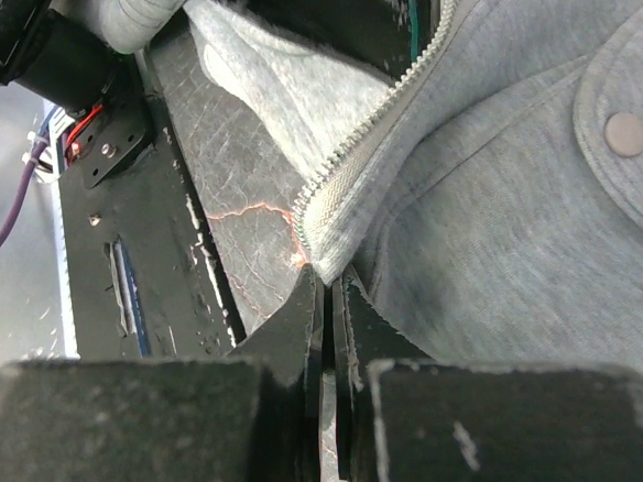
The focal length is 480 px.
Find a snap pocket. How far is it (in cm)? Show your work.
Location: (625, 134)
Opposite edges: (609, 118), (642, 151)
Size in the image = √((642 − 609)² + (151 − 118)²) = 47 px
Real size ≈ 1.5 cm
Depth = focal length × real size ÷ size in the image = 480 × 1.5 ÷ 47 = 15.3 cm
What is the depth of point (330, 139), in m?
0.22
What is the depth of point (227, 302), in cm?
25.6
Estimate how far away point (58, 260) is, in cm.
34.9
